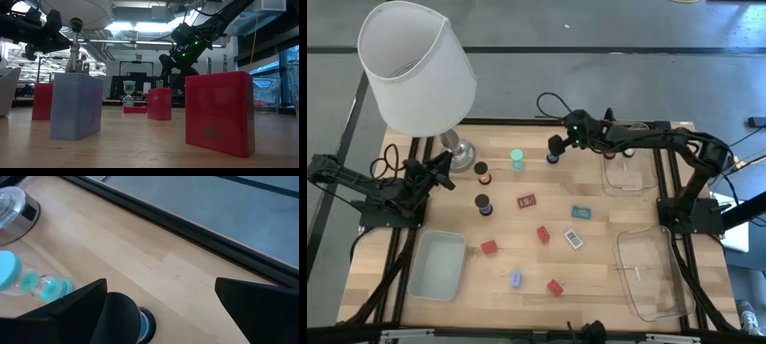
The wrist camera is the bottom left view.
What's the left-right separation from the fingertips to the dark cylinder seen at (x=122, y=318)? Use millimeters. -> 29 mm left
